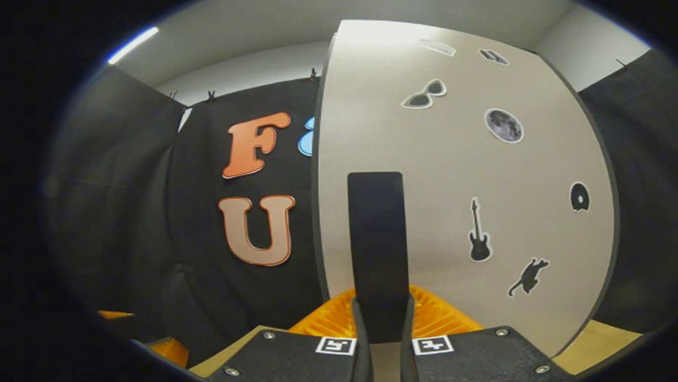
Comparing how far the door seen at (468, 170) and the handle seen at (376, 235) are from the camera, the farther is the door.
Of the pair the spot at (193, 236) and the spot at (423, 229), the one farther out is the spot at (193, 236).
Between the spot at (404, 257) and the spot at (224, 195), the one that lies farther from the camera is the spot at (224, 195).
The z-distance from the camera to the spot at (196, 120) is 0.793 m.
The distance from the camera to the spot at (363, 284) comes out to 0.118 m.
